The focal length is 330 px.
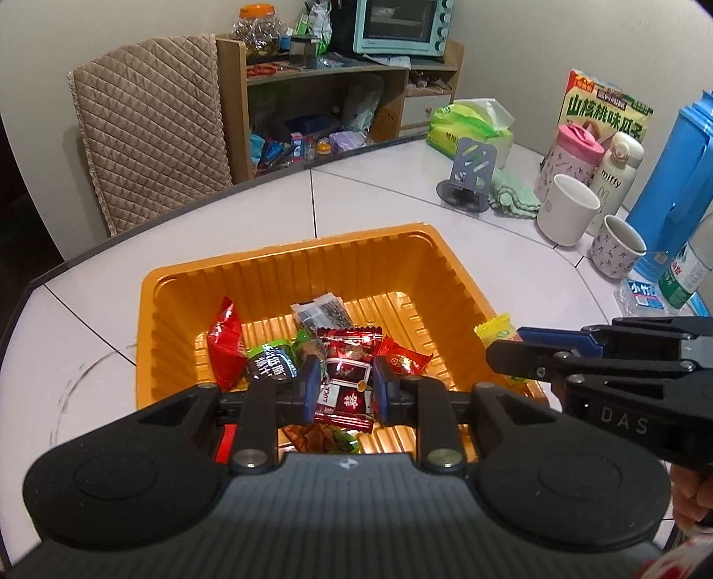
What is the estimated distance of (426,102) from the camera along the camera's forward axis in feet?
3.721

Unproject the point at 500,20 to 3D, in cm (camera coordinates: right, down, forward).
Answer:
(56.0, -96.1, 84.1)

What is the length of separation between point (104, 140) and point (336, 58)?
76.6 cm

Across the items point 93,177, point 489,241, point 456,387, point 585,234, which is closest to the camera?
point 456,387

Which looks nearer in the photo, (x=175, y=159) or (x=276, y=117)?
(x=175, y=159)

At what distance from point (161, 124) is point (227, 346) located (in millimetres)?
847

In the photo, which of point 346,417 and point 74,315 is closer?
point 346,417

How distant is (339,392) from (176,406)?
0.084 meters

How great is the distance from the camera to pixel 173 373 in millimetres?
225

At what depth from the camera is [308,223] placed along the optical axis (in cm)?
41.5

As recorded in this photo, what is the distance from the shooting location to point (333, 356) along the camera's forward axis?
158 millimetres

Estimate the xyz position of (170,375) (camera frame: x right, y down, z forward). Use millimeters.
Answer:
(-136, 72, 221)

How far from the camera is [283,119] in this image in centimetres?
119.4

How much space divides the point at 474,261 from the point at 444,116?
12.88 inches

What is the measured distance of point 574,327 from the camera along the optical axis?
1.099 ft

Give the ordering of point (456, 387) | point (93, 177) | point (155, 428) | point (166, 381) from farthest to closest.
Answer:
1. point (93, 177)
2. point (456, 387)
3. point (166, 381)
4. point (155, 428)

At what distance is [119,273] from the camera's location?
1.097 feet

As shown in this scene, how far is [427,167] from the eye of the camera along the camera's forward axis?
54.4 centimetres

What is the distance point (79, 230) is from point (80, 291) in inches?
40.10

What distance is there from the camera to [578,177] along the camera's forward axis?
1.447ft

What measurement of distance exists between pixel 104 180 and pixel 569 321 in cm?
110.9

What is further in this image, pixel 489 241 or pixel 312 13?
pixel 312 13

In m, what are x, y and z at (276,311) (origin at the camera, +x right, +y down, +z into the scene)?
(-0.069, 0.028, 0.310)
